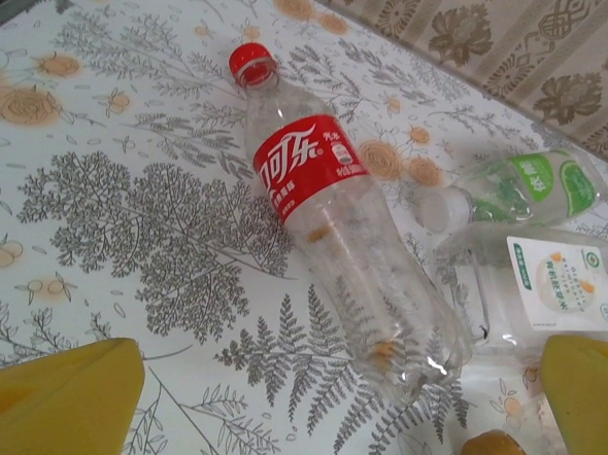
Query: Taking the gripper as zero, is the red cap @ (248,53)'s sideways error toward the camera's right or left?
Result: left
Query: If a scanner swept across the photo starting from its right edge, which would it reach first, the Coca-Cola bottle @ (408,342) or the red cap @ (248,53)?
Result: the Coca-Cola bottle
